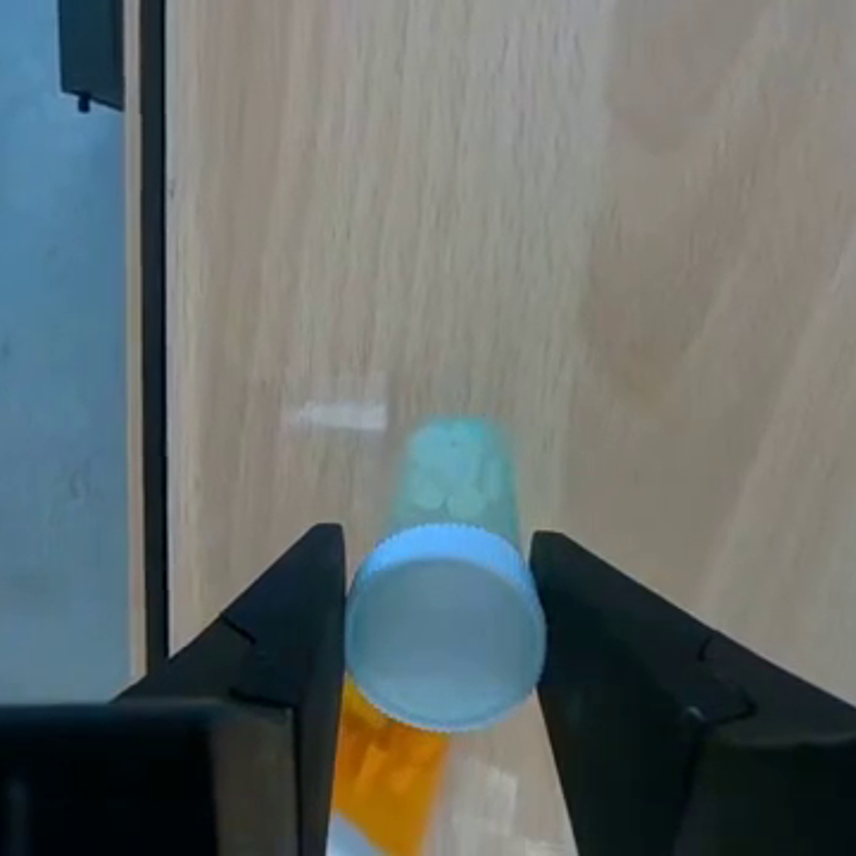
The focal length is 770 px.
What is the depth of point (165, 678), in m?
0.07
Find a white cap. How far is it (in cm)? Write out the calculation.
Position in the image: (445, 609)
Edges: (445, 524), (445, 731)
Size in the image = 731 - 524 = 207 px
Actual size: about 2.5 cm
Distance = focal length * actual size / size in the image = 770 * 2.5 / 207 = 9.3 cm
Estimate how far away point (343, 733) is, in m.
0.07
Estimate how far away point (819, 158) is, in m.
0.14
